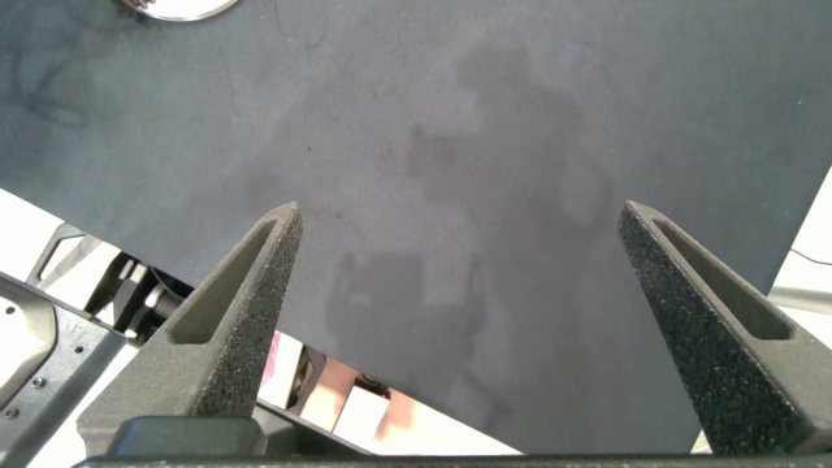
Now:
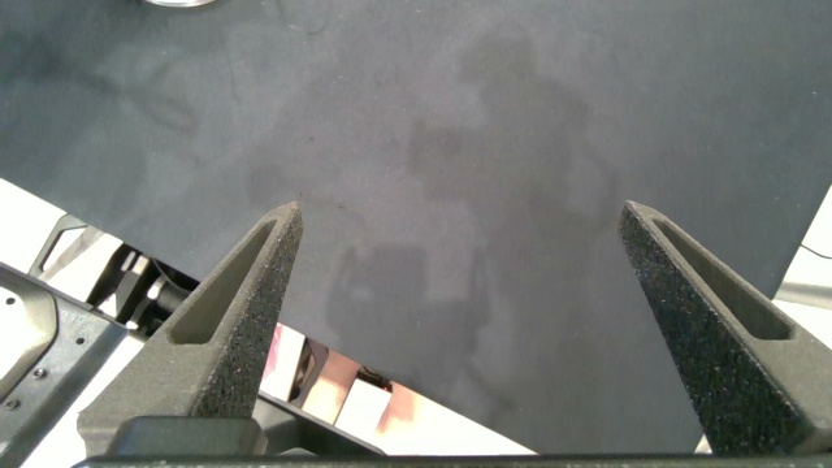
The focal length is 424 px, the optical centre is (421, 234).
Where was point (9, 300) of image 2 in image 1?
[9, 310]
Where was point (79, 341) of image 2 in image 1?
[79, 350]
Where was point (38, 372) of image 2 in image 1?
[37, 381]
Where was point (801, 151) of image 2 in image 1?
[788, 159]
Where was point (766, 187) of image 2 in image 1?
[755, 194]
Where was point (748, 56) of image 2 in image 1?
[735, 67]
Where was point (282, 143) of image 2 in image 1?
[280, 153]
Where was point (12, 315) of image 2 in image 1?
[12, 324]
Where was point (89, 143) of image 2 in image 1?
[89, 154]
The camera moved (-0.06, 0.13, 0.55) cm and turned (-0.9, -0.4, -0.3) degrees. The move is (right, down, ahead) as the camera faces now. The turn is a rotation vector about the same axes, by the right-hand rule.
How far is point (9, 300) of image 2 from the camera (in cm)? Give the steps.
Same point in image 1: (9, 310)
Lens distortion: small
With the camera's turn undone = (9, 310) rotated by (0.9, 0.4, 0.3) degrees = (15, 301)
Shift in x = 15 − 9 = 6 px, too small to triangulate
Depth ≈ 35.7 cm
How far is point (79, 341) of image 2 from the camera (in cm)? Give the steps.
Same point in image 1: (79, 350)
Lens distortion: small
With the camera's turn undone = (79, 350) rotated by (0.9, 0.4, 0.3) degrees = (85, 340)
Shift in x = 85 − 79 = 6 px, too small to triangulate
Depth ≈ 37.0 cm
